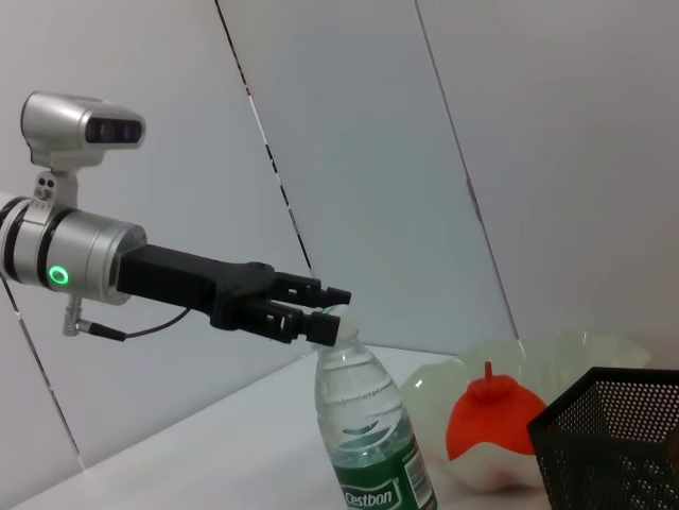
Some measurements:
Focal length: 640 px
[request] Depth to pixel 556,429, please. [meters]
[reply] About 0.350 m from the camera.
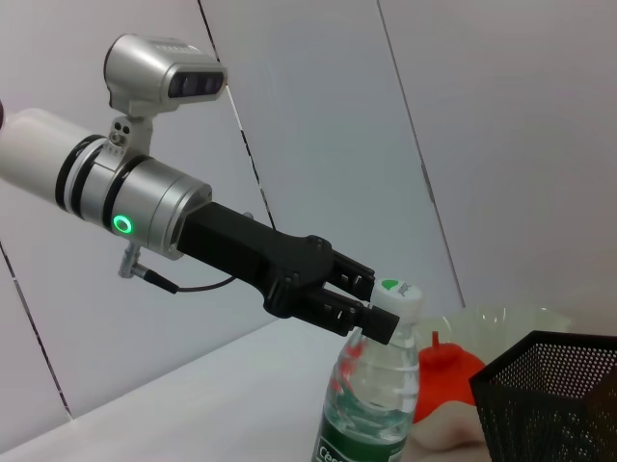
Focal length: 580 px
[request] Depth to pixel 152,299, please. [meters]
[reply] About 0.914 m from the camera.
